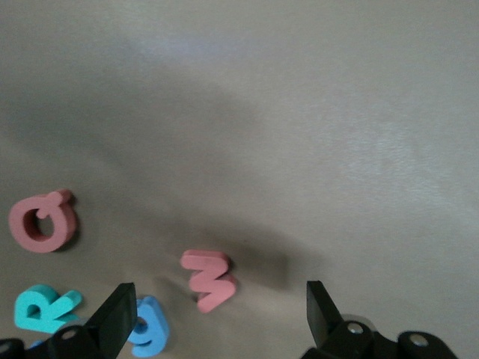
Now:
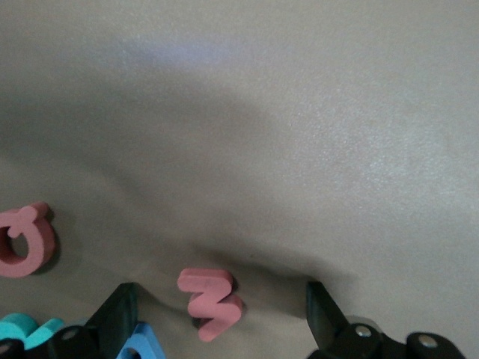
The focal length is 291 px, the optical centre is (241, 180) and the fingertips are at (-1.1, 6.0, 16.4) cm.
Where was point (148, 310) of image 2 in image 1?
[155, 284]
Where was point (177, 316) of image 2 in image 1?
[180, 290]
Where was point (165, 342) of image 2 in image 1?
[168, 311]
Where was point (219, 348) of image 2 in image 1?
[216, 318]
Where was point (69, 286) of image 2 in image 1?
[86, 262]
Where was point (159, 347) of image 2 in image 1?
[163, 317]
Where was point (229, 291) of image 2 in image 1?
[225, 270]
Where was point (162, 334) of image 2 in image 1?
[167, 304]
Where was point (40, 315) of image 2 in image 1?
[60, 286]
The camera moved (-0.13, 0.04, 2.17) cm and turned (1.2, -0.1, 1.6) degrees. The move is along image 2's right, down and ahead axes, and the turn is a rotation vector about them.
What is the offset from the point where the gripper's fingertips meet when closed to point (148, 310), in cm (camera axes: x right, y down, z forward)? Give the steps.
In image 1: (155, 284)
Lens distortion: small
Corrected for the turn = (155, 284) rotated by (-1.2, 0.1, -1.6) degrees = (158, 293)
Shift in y = 293 - 310 = -17 px
Pixels from centre = 293 - 180 = 113 px
Depth = (focal length × move down - pixels from centre × move ahead) / shift = (291 × 0.04 - 113 × 2.17) / (-17) = (11.64 - 245.21) / (-17) = -233.57 / (-17) = 13.7 cm
Right of the camera = (x - centre x) × depth / focal length = (148 - 241) × 13.7 / 291 = -4.4 cm
Down from the camera = (y - centre y) × depth / focal length = (310 - 180) × 13.7 / 291 = 6.1 cm
Offset = (right, down, depth) - fingertips = (-4.4, 6.1, 13.7) - (-1.1, 6.0, 16.4) = (-3.3, 0.1, -2.7) cm
Between the fingers? maybe
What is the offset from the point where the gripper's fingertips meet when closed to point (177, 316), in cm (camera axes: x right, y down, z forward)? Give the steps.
In image 1: (180, 290)
Lens distortion: small
Corrected for the turn = (180, 290) rotated by (-1.2, 0.1, -1.6) degrees = (183, 299)
Shift in y = 299 - 316 = -17 px
Pixels from centre = 299 - 180 = 119 px
Depth = (focal length × move down - pixels from centre × move ahead) / shift = (291 × 0.04 - 119 × 2.17) / (-17) = (11.64 - 258.23) / (-17) = -246.59 / (-17) = 14.5 cm
Right of the camera = (x - centre x) × depth / focal length = (177 - 241) × 14.5 / 291 = -3.2 cm
Down from the camera = (y - centre y) × depth / focal length = (316 - 180) × 14.5 / 291 = 6.8 cm
Offset = (right, down, depth) - fingertips = (-3.2, 6.8, 14.5) - (-1.1, 6.0, 16.4) = (-2.1, 0.8, -1.9) cm
Between the fingers? maybe
